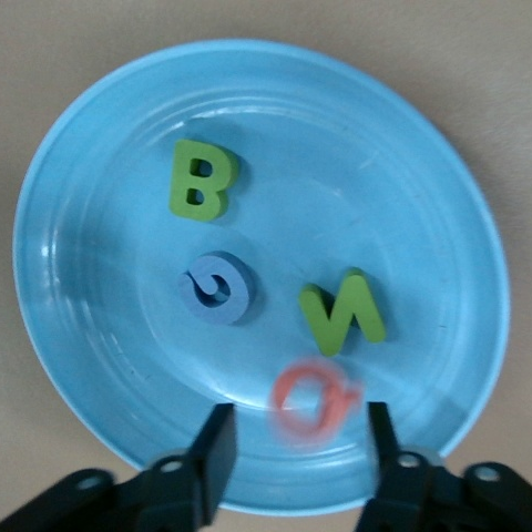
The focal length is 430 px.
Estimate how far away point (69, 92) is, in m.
0.174
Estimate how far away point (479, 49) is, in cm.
14.7
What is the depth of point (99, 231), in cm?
18.0
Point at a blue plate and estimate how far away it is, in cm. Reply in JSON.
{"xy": [105, 334], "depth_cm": 19.4}
